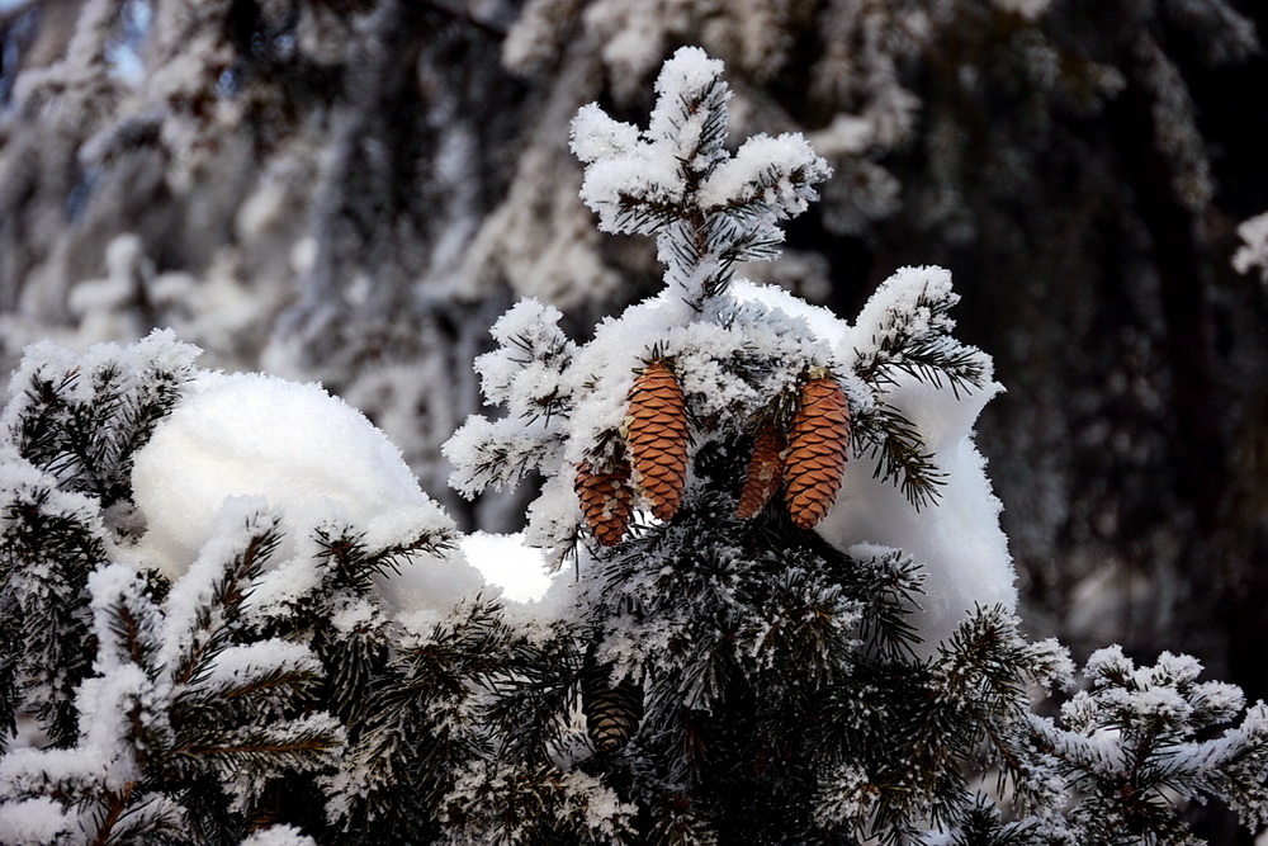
| width of the conifer sprig at [898, 453] | 35 mm |
| the white snow cap at [289, 478] overall length | 220 mm |
| the cluster of pine cone at [667, 458] longest visible dimension | 144 mm |
